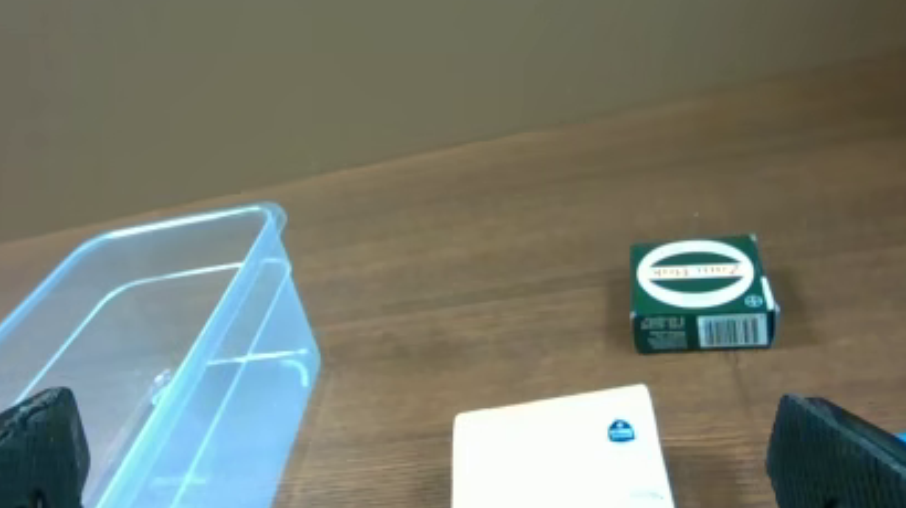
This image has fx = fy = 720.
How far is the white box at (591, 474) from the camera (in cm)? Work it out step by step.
True size: about 8.0 cm
Edges: (451, 474), (668, 474)
Size in pixels = 668 - 451 = 217 px
Distance from the camera = focal length * true size / size in pixels = 720 * 8.0 / 217 = 26.5 cm
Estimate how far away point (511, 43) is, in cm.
58.9
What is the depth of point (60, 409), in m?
0.088
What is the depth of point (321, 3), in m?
0.585
